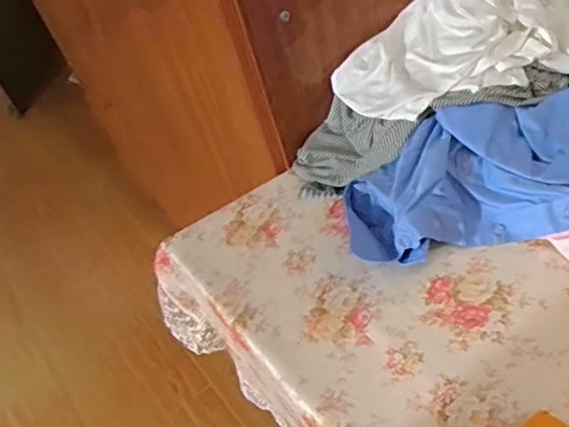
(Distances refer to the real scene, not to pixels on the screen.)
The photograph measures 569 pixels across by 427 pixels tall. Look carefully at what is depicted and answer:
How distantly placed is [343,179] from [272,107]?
0.432 ft

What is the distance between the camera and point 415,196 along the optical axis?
0.58 meters

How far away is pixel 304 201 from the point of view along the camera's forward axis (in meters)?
0.71

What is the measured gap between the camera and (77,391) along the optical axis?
5.052 feet

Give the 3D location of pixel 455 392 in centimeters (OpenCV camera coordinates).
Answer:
(15.0, 15.9, 45.8)

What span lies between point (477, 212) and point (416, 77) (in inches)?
7.97

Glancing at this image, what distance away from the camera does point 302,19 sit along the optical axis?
69.3 centimetres

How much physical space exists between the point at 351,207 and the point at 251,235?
0.12 meters

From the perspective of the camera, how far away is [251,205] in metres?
0.73

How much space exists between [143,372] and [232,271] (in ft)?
3.20

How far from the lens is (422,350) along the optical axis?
19.81 inches

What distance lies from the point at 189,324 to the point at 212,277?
0.21m

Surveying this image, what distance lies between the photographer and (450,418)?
1.451 feet

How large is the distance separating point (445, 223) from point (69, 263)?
1.52 metres

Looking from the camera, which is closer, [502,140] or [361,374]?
[361,374]

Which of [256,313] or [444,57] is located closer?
[256,313]

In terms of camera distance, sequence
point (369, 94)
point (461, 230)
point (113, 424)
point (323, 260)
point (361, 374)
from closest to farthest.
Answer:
point (361, 374), point (461, 230), point (323, 260), point (369, 94), point (113, 424)

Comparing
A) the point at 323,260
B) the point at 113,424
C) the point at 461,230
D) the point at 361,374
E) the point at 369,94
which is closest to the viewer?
the point at 361,374

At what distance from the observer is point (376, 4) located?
2.499ft

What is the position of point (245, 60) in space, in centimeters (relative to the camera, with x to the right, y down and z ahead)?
(-3.8, -17.4, 68.9)

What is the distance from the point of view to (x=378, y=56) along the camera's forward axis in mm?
727

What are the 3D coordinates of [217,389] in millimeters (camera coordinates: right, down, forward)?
(-162, 447, 1435)

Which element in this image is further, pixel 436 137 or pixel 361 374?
pixel 436 137
